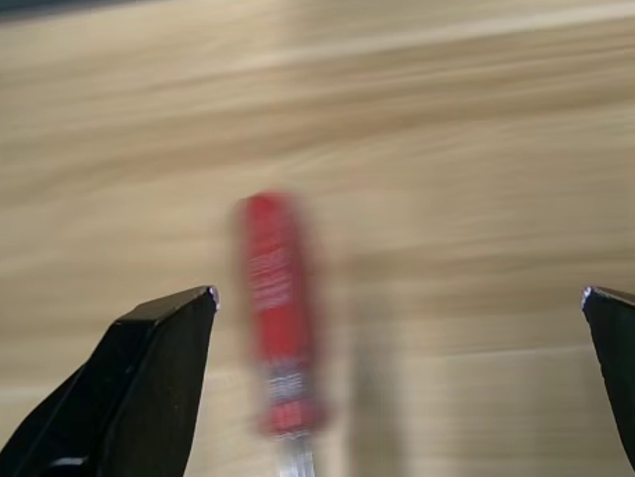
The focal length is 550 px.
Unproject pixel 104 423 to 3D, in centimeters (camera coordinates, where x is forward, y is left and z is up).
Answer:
(6.3, 2.5, -2.1)

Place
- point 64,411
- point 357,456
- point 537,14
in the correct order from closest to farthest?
1. point 64,411
2. point 357,456
3. point 537,14

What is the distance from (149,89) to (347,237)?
12.3cm

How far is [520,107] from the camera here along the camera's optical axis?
0.193m

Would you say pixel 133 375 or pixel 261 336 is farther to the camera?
pixel 261 336

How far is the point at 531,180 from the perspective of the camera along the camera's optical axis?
0.178m

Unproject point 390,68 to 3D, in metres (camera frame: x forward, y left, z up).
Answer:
(0.217, -0.029, 0.066)

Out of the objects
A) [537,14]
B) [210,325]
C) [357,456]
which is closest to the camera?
[210,325]

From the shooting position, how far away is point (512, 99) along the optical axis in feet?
0.641

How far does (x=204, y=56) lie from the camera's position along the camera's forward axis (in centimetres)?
24.9

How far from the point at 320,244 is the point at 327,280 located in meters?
0.013

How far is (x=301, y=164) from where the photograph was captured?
0.205m

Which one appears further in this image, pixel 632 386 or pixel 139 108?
pixel 139 108

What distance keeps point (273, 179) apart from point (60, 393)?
5.63 inches

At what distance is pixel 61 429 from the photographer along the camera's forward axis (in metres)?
0.064

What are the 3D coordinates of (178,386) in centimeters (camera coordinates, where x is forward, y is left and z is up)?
(8.4, 2.1, -2.3)

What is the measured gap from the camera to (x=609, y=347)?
92 mm

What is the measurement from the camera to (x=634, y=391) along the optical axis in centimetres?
8.2

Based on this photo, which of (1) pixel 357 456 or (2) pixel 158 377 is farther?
(1) pixel 357 456

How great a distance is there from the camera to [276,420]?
16.1 cm

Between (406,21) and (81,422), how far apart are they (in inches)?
8.16

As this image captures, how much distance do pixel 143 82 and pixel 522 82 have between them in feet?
0.527

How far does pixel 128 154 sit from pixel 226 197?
5.5cm
